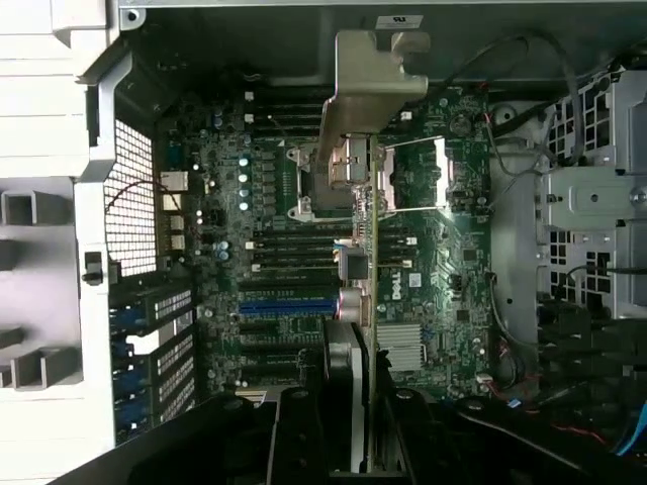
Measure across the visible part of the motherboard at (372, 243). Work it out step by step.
Physical span ≈ 30.1 cm
Opposite edges: (170, 245), (488, 242)
Apparent span = sqrt((488 - 170)^2 + (245 - 242)^2) = 318 px
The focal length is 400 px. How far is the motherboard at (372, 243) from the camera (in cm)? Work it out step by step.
Distance = focal length * physical span / apparent span = 400 * 30.1 / 318 = 37.9 cm
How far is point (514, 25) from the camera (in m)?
0.274
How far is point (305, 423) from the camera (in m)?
0.091
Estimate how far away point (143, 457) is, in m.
0.077
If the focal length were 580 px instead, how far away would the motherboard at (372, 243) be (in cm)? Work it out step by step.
Distance = focal length * physical span / apparent span = 580 * 30.1 / 318 = 54.9 cm
